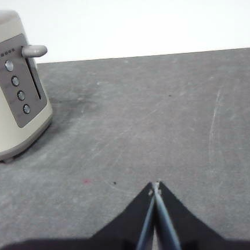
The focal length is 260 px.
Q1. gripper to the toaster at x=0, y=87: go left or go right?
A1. left

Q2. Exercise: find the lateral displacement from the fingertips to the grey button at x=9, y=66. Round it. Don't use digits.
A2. nineteen centimetres to the left

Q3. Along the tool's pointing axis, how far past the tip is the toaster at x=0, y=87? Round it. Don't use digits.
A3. twenty-two centimetres

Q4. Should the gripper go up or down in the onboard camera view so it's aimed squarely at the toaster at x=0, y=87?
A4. up

